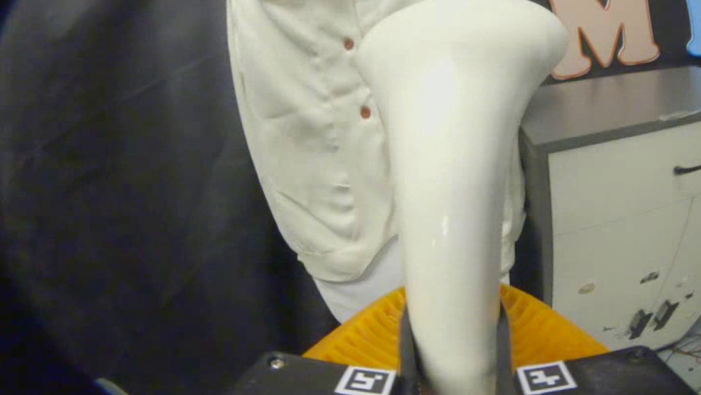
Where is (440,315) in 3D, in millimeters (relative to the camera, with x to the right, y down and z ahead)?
(27, 47, 101)

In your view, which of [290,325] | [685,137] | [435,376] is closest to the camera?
[435,376]

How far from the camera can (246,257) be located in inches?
26.60

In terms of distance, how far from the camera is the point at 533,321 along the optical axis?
0.312 feet

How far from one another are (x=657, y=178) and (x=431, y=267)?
43.8 centimetres

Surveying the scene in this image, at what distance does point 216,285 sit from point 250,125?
39.0 centimetres

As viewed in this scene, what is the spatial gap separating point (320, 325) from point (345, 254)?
38.2cm

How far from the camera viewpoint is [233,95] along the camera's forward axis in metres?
0.65

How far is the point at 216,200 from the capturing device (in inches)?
25.11

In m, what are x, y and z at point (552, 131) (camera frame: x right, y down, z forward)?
(0.257, -0.095, 0.347)

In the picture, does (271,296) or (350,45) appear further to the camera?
(271,296)

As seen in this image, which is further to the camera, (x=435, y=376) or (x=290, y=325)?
(x=290, y=325)

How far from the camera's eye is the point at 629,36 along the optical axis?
1.549 ft

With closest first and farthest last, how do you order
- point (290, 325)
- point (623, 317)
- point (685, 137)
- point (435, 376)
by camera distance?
point (435, 376)
point (685, 137)
point (623, 317)
point (290, 325)

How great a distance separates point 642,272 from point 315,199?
23.52 inches

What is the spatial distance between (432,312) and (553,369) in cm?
4.8

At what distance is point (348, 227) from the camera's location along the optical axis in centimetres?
49.8

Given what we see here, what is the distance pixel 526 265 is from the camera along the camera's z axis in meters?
0.52

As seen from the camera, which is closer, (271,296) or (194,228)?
(194,228)

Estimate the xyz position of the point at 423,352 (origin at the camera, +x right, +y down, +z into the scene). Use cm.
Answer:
(2.1, 6.6, 10.5)

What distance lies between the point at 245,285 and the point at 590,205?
2.232ft

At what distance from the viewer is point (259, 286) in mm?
690

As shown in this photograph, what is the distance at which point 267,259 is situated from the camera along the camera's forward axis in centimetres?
70.5
